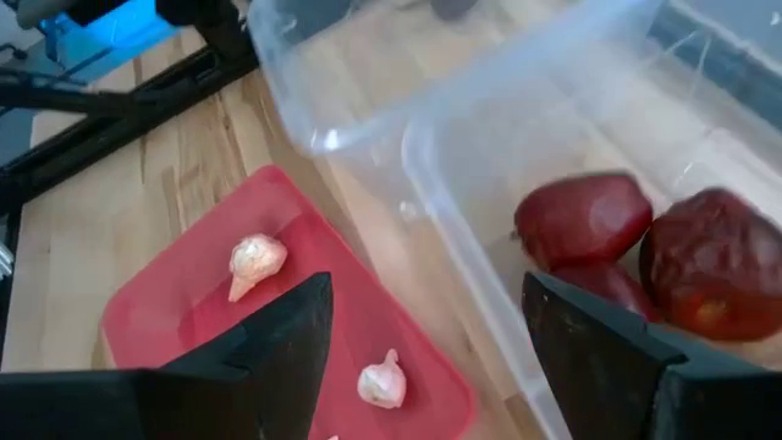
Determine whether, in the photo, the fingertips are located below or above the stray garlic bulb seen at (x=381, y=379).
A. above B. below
A. above
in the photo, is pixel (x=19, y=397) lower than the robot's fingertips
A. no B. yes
B. yes
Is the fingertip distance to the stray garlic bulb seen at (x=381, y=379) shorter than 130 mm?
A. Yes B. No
B. No
